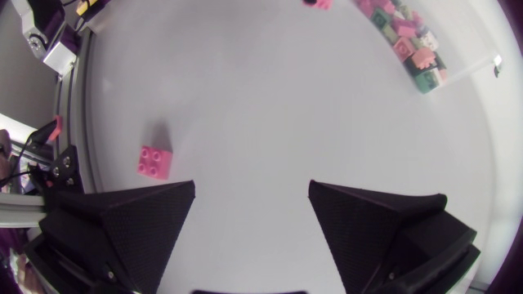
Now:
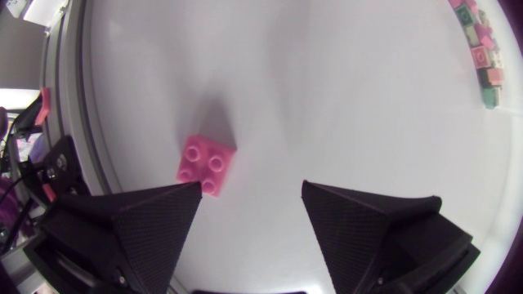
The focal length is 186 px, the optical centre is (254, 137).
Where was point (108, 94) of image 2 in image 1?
[101, 126]
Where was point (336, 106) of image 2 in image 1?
[229, 122]
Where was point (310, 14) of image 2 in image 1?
[214, 67]
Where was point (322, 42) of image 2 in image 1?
[220, 84]
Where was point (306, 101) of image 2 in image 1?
[208, 122]
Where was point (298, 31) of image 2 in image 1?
[206, 80]
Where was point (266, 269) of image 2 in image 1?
[198, 254]
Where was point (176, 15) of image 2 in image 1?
[141, 78]
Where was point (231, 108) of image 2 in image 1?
[167, 130]
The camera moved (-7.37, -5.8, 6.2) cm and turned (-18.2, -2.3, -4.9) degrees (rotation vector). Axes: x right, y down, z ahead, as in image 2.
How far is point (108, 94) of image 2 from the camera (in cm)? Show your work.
Same point in image 1: (101, 126)
Lens distortion: too large to triangulate
Depth by eye: about 13.1 cm
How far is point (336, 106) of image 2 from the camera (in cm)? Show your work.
Same point in image 1: (229, 122)
Lens distortion: too large to triangulate
Depth by eye: about 12.3 cm
